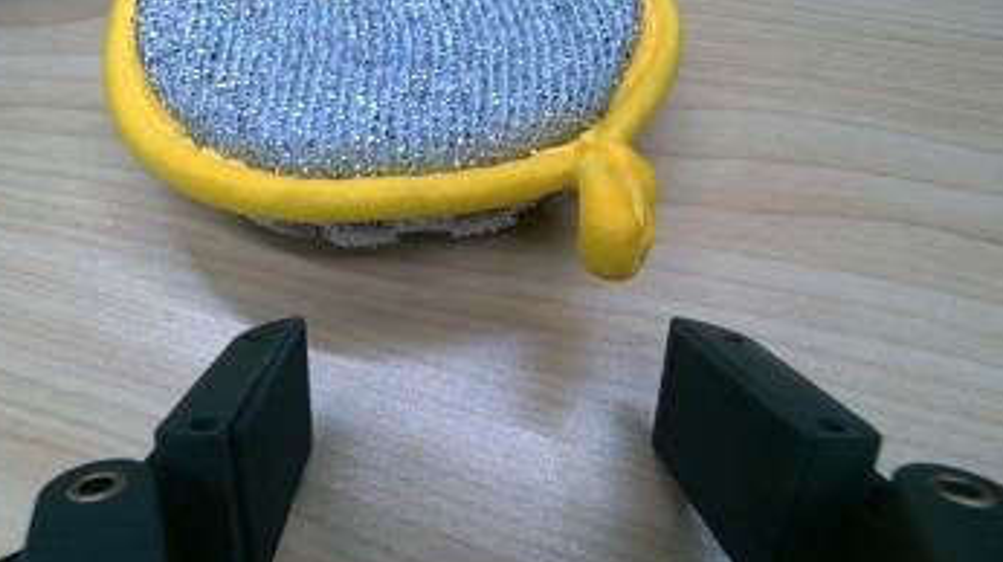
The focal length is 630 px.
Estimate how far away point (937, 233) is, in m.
0.130
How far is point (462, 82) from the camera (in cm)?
10.8
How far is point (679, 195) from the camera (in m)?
0.135
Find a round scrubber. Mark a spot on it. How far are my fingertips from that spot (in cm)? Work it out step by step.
Where the fingertips would meet: at (483, 378), depth ≈ 11.2 cm
Round scrubber: at (363, 117), depth ≈ 10.5 cm
Ahead = object depth − fingertip depth = 10.5 − 11.2 = -0.7 cm
Right of the fingertips ≈ -2.1 cm
Down from the fingertips ≈ -4.4 cm
Total distance = √(ahead² + right² + down²) = √((-0.7)² + (-2.1)² + (-4.4)²) = 4.9 cm
